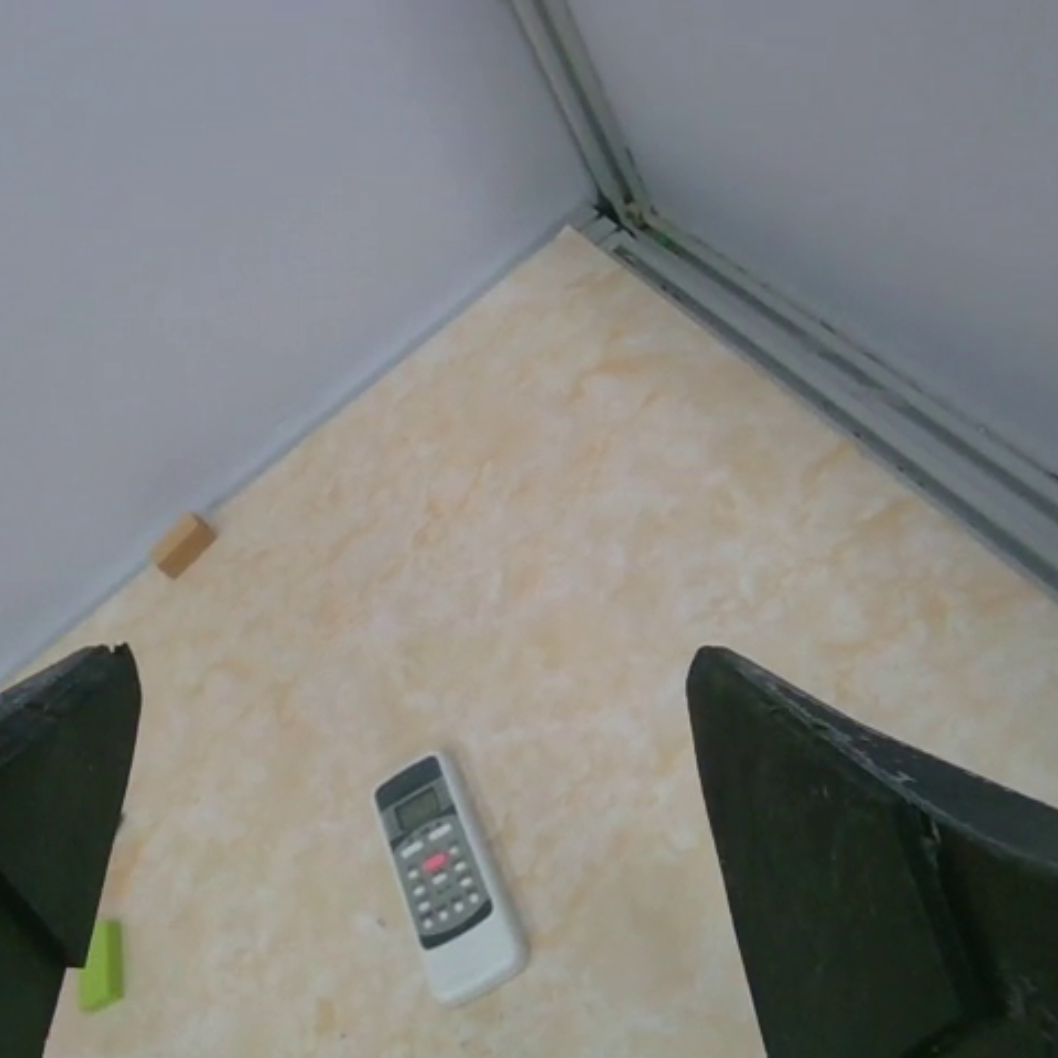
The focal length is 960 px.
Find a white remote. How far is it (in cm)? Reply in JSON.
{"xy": [452, 891], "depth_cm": 50.5}
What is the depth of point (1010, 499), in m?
0.483
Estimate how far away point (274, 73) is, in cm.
65.2
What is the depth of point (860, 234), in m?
0.511
